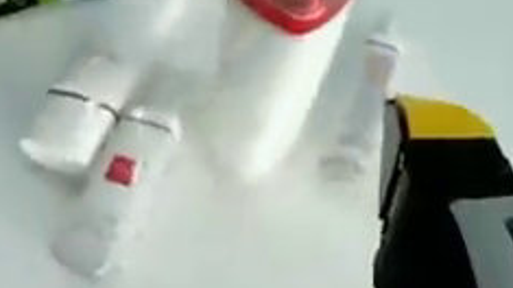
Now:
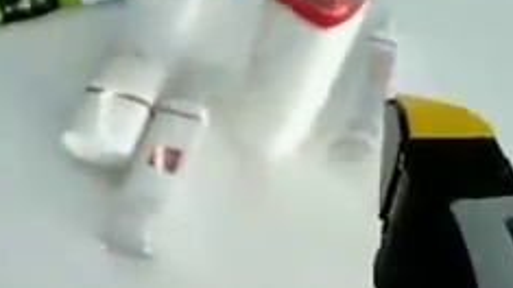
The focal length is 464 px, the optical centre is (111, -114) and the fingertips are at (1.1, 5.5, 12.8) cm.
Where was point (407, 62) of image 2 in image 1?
[408, 67]
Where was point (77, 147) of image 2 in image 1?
[36, 153]
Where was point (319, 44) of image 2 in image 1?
[296, 51]
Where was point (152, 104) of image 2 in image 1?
[118, 110]
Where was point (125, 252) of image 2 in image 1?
[79, 269]
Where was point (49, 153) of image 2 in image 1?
[12, 159]
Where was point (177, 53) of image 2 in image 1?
[150, 56]
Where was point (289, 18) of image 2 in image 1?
[257, 22]
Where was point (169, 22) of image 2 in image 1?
[146, 22]
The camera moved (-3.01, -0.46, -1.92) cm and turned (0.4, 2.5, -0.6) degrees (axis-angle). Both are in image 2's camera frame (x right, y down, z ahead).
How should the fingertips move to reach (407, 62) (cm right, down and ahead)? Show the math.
Same point in image 1: (408, 67)
Lens distortion: too large to triangulate
Depth by eye ≈ 26.7 cm
Right of the camera ≈ 21.3 cm
Down from the camera ≈ 12.6 cm
Offset = (right, down, depth) - fingertips = (21.3, 12.6, 26.7) - (1.1, 5.5, 12.8) = (20.2, 7.1, 13.9) cm
Between the fingers? no
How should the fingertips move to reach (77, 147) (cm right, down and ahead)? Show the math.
Same point in image 1: (36, 153)
Lens distortion: too large to triangulate
Depth by eye ≈ 22.6 cm
Right of the camera ≈ -1.9 cm
Down from the camera ≈ 14.3 cm
Offset = (right, down, depth) - fingertips = (-1.9, 14.3, 22.6) - (1.1, 5.5, 12.8) = (-3.0, 8.8, 9.8) cm
Between the fingers? no
